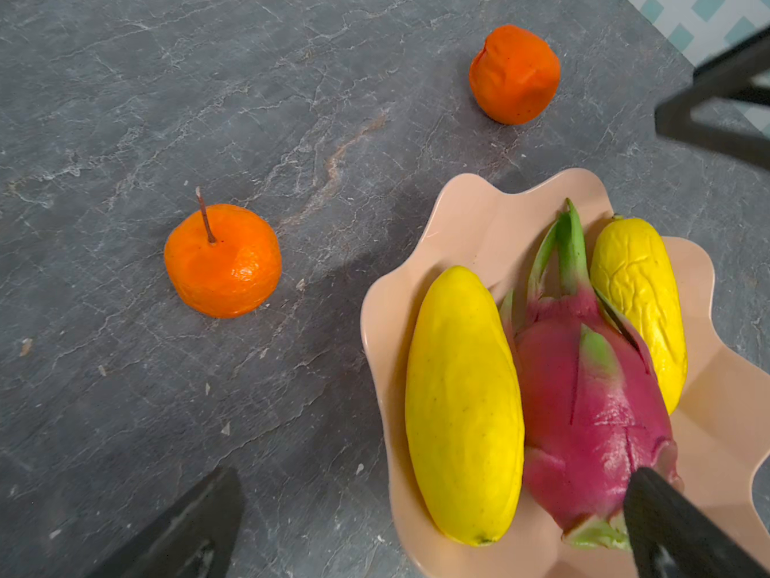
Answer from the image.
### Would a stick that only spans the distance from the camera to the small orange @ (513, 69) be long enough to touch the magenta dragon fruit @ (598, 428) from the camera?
Yes.

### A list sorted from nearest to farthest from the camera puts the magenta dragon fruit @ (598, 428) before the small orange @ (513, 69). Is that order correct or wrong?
Correct.

